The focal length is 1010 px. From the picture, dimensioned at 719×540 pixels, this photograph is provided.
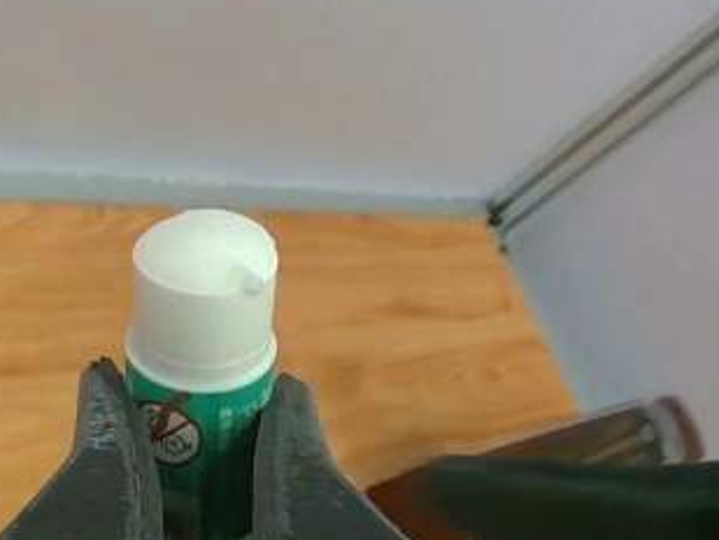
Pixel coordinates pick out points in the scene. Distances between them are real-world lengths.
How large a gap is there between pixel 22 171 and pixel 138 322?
0.563m

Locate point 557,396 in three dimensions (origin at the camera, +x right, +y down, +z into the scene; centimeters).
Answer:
(16.2, 10.6, 87.1)

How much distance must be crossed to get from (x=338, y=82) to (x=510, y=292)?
0.945ft

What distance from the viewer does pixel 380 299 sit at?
0.796 meters

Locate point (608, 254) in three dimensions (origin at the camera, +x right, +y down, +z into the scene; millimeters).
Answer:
(219, -13, 943)

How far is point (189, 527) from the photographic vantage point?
12.8 cm

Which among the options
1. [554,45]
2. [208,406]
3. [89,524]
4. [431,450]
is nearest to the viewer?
[89,524]

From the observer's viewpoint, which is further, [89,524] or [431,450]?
[431,450]

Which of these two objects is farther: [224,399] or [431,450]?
[431,450]

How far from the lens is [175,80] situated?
0.640 m

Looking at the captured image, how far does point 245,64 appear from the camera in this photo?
653 mm

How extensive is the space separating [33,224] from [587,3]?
0.425 m

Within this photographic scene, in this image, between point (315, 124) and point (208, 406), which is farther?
point (315, 124)

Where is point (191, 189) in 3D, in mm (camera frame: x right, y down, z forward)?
(-126, -59, 738)

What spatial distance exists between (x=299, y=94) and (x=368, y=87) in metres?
0.057

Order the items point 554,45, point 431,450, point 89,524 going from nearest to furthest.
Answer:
point 89,524
point 431,450
point 554,45

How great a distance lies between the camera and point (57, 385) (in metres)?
0.569

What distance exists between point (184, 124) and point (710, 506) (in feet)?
1.837

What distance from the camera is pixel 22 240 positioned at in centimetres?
60.8

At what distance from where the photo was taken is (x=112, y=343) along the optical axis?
612mm

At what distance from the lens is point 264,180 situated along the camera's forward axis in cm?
78.8

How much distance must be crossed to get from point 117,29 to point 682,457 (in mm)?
393

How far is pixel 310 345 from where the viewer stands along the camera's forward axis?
719 millimetres
